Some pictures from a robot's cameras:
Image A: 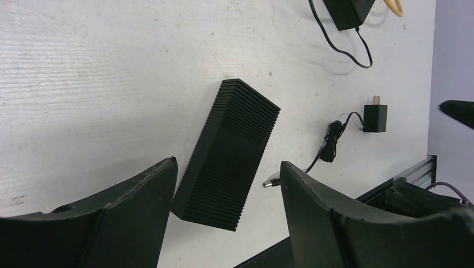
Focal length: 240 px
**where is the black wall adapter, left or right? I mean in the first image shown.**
right

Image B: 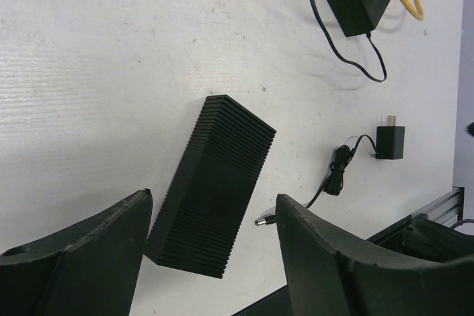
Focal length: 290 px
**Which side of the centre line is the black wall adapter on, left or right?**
right

